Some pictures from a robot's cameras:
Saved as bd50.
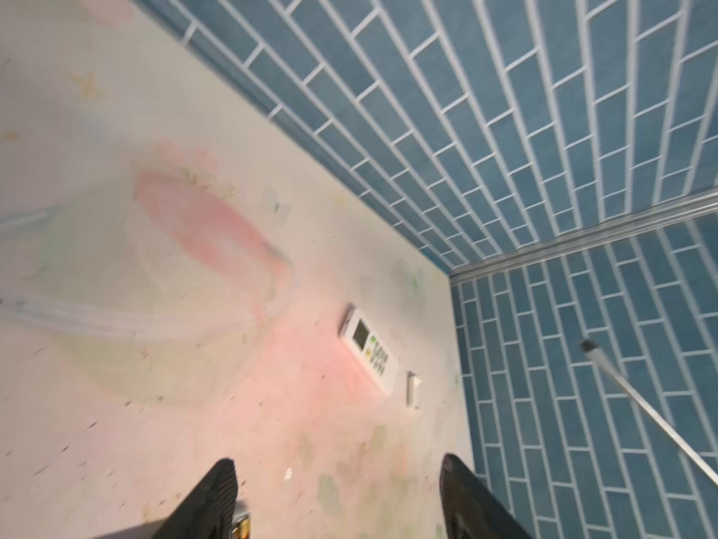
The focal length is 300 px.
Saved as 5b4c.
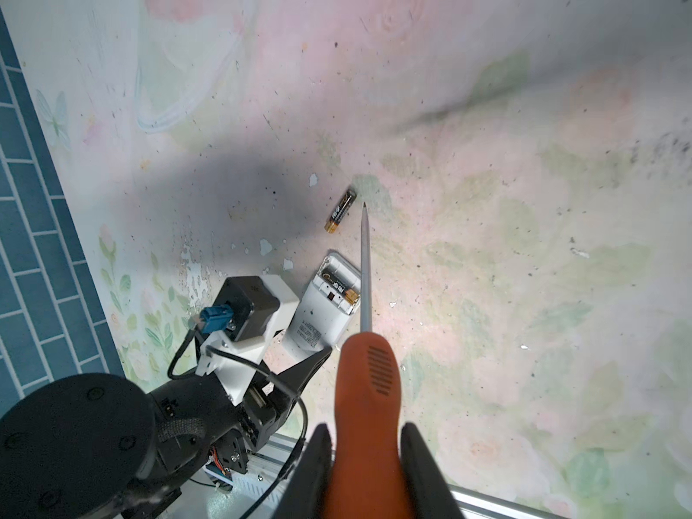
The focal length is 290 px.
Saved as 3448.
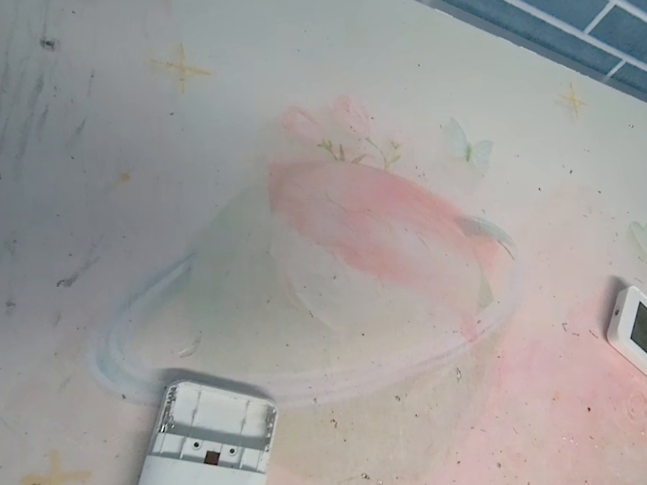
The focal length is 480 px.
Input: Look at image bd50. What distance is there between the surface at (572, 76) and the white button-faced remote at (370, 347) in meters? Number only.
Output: 0.423
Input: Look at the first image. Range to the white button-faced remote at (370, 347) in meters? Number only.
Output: 0.438
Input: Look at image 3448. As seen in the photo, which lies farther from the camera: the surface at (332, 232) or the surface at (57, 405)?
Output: surface at (332, 232)
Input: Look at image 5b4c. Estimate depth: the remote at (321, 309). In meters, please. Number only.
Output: 0.306
